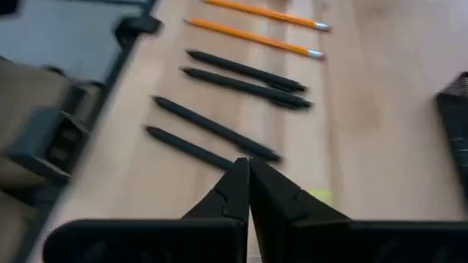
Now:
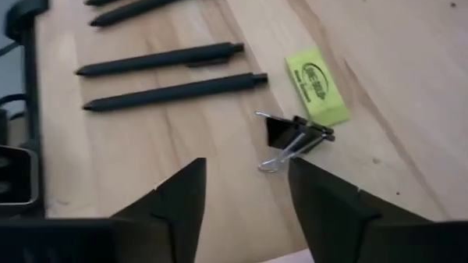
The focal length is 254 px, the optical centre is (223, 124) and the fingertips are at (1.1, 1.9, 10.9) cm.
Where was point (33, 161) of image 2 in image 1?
[82, 140]
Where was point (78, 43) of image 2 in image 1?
[164, 75]
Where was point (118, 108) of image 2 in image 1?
[170, 144]
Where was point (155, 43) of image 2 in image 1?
[221, 114]
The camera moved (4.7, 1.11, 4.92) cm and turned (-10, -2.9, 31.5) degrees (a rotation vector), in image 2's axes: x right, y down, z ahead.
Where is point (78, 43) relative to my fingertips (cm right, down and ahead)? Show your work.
Match in image 1: (164, 75)
Lens distortion: small
Without the rotation = (164, 75) rotated by (10, 2.9, -31.5) degrees = (146, 67)
Shift in x = 146 − 78 = 68 px
Pixels from centre = 146 − 223 = -77 px
Depth = (focal length × move right − pixels from centre × move ahead) / shift = (254 × 4.7 − (-77) × 4.92) / 68 = (1193.8 − (-378.84)) / 68 = 1572.64 / 68 = 23.1 cm
Right of the camera ≈ -13.3 cm
Down from the camera ≈ -7.5 cm
From the fingertips = (right, down, depth) − fingertips = (-13.3, -7.5, 23.1) − (1.1, 1.9, 10.9) = (-14.4, -9.4, 12.2) cm
Between the fingers? no
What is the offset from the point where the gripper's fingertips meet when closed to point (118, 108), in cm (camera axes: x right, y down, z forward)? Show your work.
Match in image 1: (170, 144)
Lens distortion: small
Without the rotation = (170, 144) rotated by (10, 2.9, -31.5) degrees = (189, 123)
Shift in x = 189 − 118 = 71 px
Pixels from centre = 189 − 223 = -34 px
Depth = (focal length × move right − pixels from centre × move ahead) / shift = (254 × 4.7 − (-34) × 4.92) / 71 = (1193.8 − (-167.28)) / 71 = 1361.08 / 71 = 19.2 cm
Right of the camera = (x − centre x) × depth / focal length = (118 − 223) × 19.2 / 254 = -7.9 cm
Down from the camera = (y − centre y) × depth / focal length = (108 − 124) × 19.2 / 254 = -1.2 cm
From the fingertips = (right, down, depth) − fingertips = (-7.9, -1.2, 19.2) − (1.1, 1.9, 10.9) = (-9.0, -3.1, 8.3) cm
Between the fingers? no
